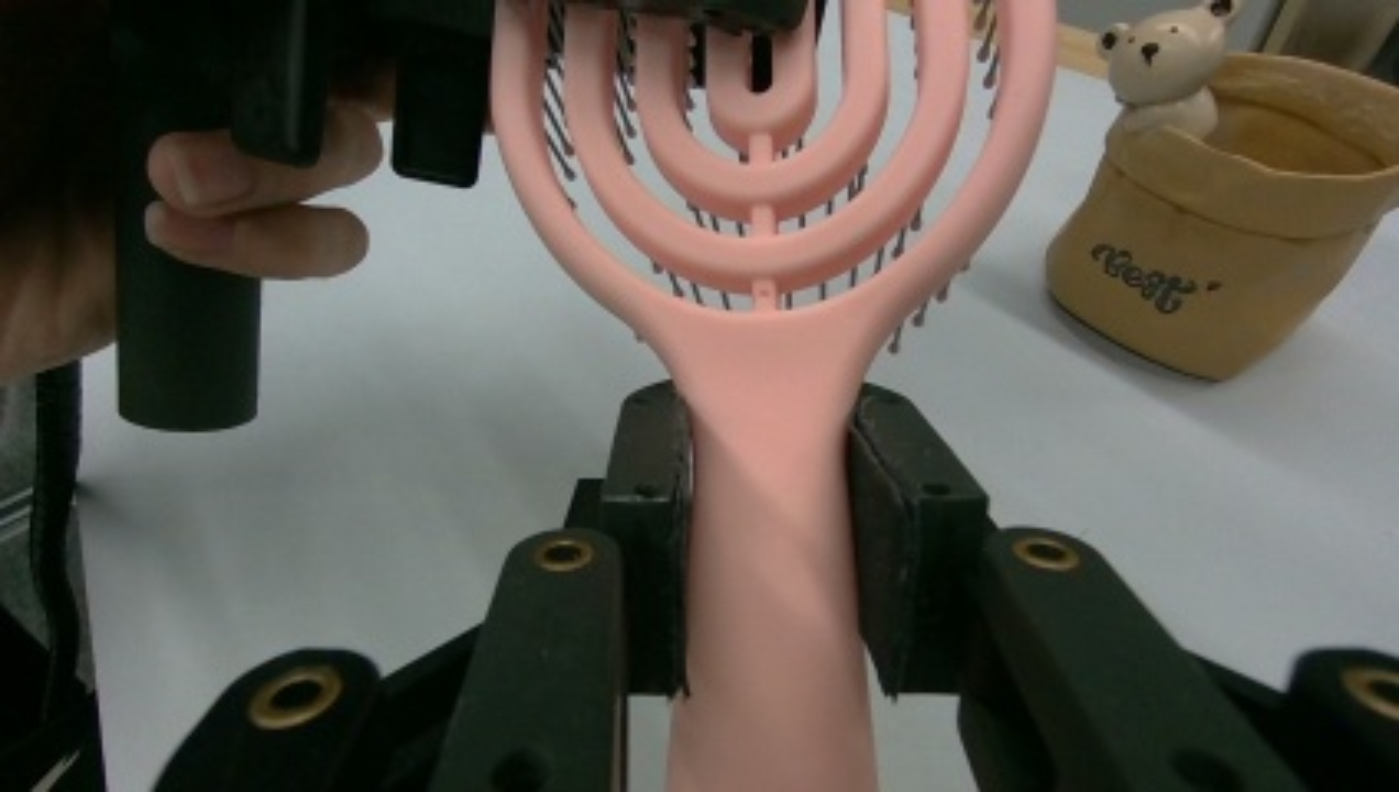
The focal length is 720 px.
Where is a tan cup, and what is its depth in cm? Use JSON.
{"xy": [1205, 245], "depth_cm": 20.7}
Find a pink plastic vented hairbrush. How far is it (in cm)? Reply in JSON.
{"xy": [730, 338], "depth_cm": 7.6}
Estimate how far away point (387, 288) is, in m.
0.320
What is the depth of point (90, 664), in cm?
20.7
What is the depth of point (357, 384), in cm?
27.9
